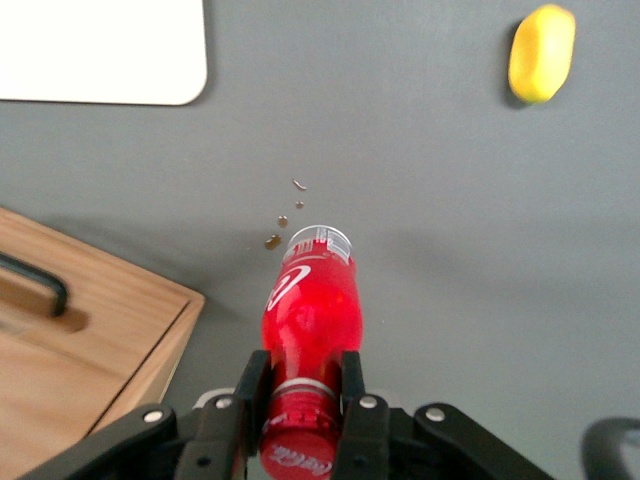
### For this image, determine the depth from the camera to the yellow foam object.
34.4 cm

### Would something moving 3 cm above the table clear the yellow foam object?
No

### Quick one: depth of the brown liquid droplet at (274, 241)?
45.1 cm

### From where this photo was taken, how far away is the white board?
38.0 cm

